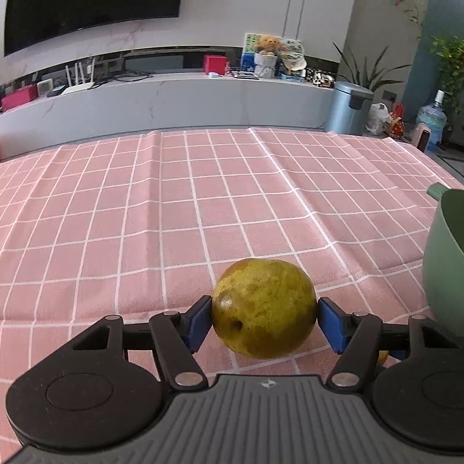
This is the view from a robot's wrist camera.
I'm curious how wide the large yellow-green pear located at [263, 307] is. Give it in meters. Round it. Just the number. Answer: 0.06
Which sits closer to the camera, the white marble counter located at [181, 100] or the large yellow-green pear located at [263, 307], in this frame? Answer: large yellow-green pear
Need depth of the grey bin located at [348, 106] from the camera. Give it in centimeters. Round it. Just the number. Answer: 132
